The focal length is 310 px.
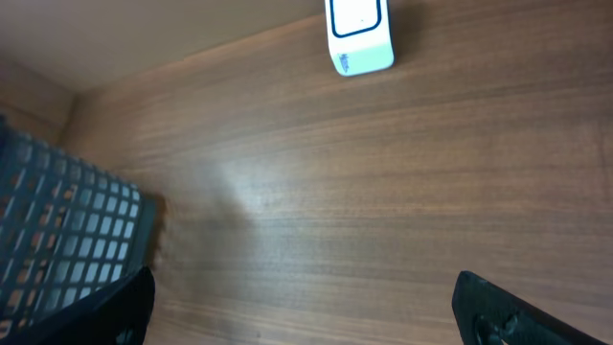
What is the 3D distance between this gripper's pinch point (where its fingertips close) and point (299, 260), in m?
0.354

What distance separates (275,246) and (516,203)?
314 millimetres

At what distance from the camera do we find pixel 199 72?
68.0cm

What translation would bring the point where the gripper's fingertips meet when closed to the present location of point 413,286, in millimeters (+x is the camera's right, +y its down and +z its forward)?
(130, 101, 271)

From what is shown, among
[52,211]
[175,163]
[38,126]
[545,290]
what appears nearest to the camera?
[545,290]

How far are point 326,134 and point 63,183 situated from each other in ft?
1.274

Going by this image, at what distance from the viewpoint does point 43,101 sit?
0.812 m

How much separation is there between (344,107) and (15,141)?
1.460 feet

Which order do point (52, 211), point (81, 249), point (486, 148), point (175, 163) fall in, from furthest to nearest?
point (175, 163), point (81, 249), point (52, 211), point (486, 148)

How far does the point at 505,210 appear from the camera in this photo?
352 millimetres

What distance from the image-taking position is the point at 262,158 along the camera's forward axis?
1.724 feet

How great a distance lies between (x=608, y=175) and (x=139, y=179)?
738 millimetres

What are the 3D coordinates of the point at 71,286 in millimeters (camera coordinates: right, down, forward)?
(-331, 163, 438)

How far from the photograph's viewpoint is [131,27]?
64.4 centimetres

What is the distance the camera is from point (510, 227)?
0.344 m

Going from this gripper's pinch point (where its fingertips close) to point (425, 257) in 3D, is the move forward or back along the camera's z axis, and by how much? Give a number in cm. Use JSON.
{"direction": "forward", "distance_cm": 27.6}

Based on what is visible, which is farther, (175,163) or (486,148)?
(175,163)

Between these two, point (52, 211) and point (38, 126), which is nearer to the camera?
point (52, 211)

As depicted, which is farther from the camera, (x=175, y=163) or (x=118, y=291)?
(x=175, y=163)

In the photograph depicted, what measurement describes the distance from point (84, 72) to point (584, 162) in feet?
3.325

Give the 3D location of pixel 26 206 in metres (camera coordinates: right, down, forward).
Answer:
(-0.355, 0.045, 0.394)

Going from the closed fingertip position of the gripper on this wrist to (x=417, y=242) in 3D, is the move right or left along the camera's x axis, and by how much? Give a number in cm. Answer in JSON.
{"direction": "right", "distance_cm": 13.9}

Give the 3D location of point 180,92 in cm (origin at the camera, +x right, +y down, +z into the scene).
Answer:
(-27.3, -17.5, 68.7)

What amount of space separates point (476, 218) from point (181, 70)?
66.3cm

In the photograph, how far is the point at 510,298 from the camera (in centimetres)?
7.3

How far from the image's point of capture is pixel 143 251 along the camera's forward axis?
0.560m

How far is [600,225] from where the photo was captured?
312mm
